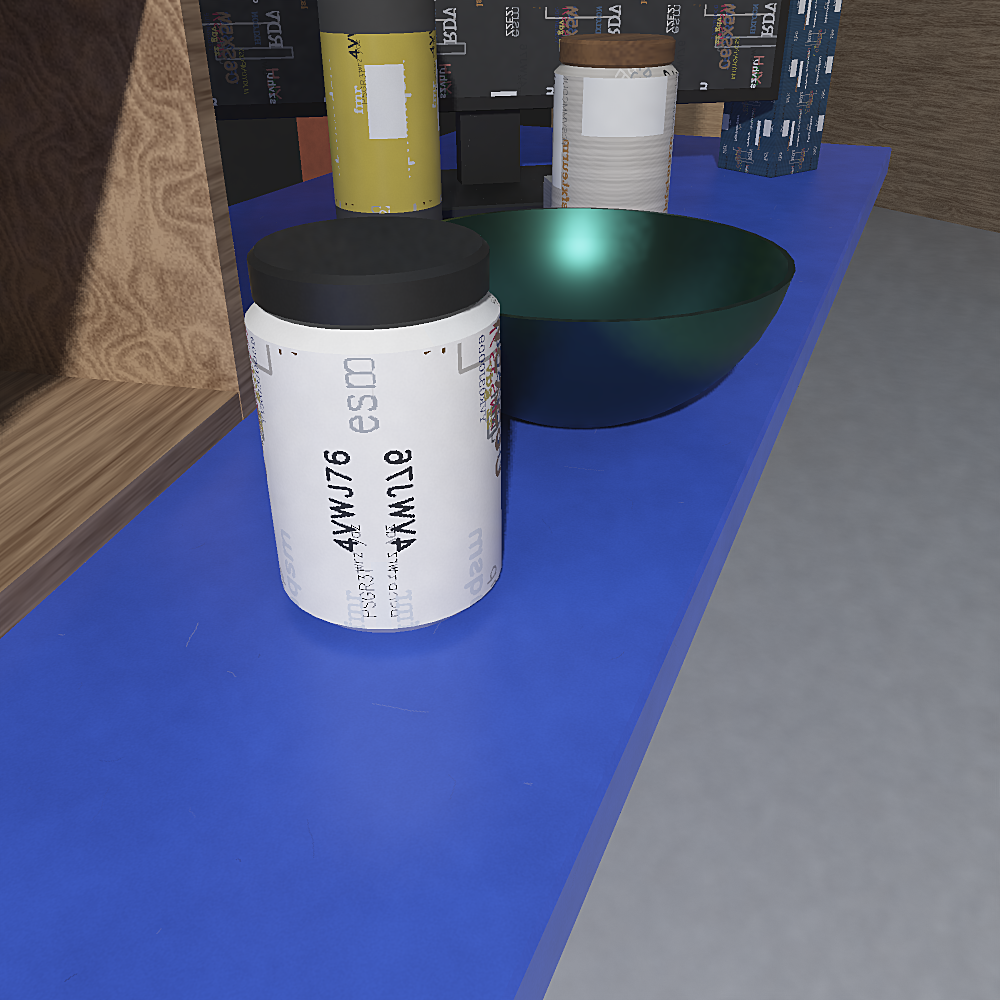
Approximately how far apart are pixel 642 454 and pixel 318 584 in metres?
0.176

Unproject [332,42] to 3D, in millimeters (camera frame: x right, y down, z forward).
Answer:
(-107, -292, 607)

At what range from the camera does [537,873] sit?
0.743 ft

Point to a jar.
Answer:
(379, 416)

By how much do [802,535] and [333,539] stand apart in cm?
168.7

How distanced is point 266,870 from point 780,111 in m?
0.891

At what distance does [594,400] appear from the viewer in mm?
395

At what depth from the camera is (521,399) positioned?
0.404 meters

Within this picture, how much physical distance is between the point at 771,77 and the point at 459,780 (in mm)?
824

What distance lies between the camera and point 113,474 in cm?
37.4

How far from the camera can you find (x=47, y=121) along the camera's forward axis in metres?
0.401

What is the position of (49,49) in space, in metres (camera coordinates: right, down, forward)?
(-0.183, -0.183, 0.386)

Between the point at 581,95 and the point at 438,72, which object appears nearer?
the point at 581,95

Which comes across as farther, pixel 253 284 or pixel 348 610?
pixel 348 610

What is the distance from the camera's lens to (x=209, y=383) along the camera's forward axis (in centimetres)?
44.7

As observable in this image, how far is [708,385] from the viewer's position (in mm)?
422

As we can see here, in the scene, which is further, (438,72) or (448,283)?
(438,72)

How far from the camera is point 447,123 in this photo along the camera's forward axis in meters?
4.175
